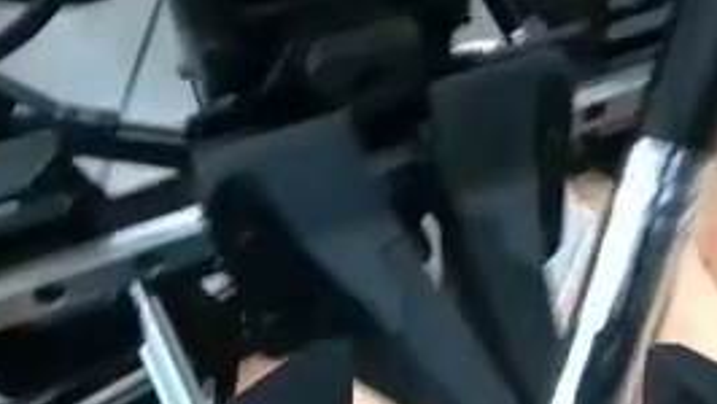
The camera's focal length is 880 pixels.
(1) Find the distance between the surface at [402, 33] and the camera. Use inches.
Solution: 7.1 in
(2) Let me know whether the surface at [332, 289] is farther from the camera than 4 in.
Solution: yes
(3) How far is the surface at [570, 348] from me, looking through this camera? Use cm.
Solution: 12.1 cm
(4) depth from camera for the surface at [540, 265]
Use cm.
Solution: 15.4 cm
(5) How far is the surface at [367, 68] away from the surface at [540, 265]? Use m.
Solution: 0.055 m
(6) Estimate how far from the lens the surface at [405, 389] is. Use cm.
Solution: 15.0 cm
